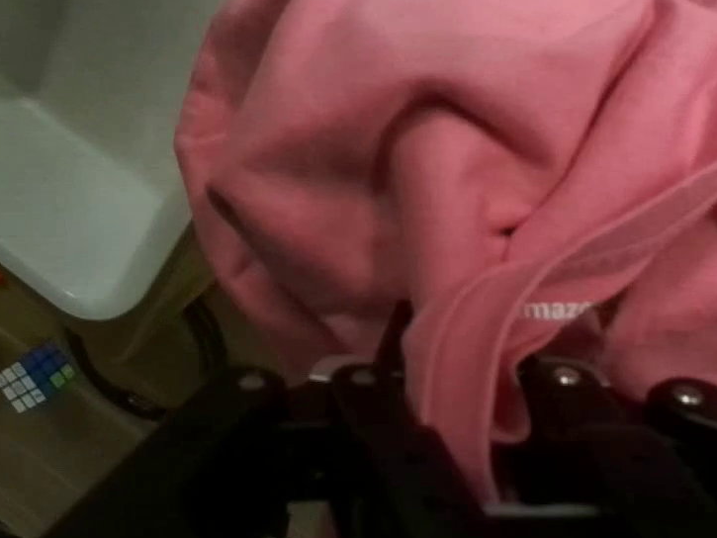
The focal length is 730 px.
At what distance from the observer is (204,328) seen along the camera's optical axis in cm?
79.8

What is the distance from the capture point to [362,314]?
0.157 m

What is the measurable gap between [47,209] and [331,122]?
11.23 inches

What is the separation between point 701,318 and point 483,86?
0.063 meters

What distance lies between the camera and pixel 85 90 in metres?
0.410

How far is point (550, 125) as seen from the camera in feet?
0.465

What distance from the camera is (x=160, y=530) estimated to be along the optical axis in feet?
0.294

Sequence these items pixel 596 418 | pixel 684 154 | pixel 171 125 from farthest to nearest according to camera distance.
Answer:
1. pixel 171 125
2. pixel 684 154
3. pixel 596 418

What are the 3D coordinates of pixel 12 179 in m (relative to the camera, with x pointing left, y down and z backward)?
(0.190, -0.049, -0.385)

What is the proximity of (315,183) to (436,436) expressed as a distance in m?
0.070

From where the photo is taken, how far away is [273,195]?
15.6 cm

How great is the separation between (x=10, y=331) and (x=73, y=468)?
20.7 centimetres

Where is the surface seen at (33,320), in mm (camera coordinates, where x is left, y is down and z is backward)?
(404, 65, -880)

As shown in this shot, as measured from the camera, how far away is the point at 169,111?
15.61 inches

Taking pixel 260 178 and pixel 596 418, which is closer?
pixel 596 418

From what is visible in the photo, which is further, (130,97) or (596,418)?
(130,97)

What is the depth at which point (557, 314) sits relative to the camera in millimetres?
136

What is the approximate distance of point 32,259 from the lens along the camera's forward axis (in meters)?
0.356

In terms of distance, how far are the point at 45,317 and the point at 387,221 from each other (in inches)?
32.35

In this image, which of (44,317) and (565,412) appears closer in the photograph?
(565,412)

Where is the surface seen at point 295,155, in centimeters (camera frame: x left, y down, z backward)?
(1.4, -2.4, -15.3)

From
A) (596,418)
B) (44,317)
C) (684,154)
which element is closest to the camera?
(596,418)

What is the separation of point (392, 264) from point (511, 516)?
66mm
